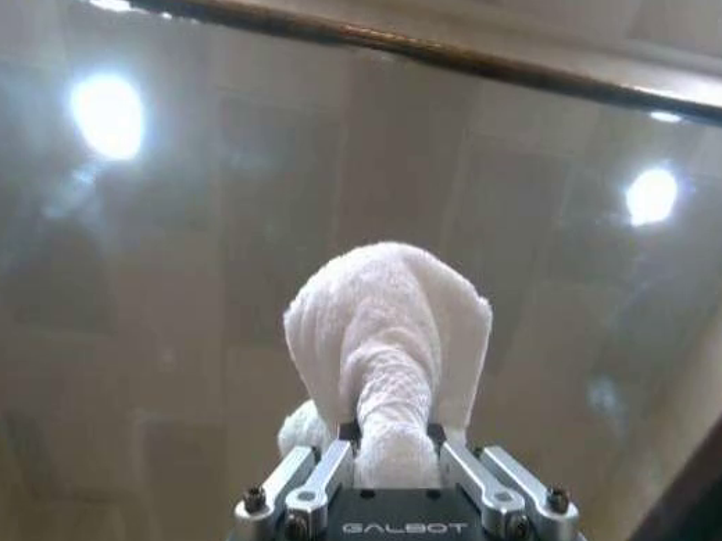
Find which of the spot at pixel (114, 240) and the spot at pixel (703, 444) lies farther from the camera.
The spot at pixel (703, 444), I'd say.

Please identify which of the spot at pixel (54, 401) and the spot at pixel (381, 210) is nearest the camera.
The spot at pixel (381, 210) is closest.

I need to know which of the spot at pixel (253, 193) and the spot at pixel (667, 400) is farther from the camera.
I think the spot at pixel (667, 400).

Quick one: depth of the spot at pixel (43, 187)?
Close to 0.924m.

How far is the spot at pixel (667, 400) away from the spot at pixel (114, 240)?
1.551m

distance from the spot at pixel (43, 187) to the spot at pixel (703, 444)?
The distance is about 1.677m.

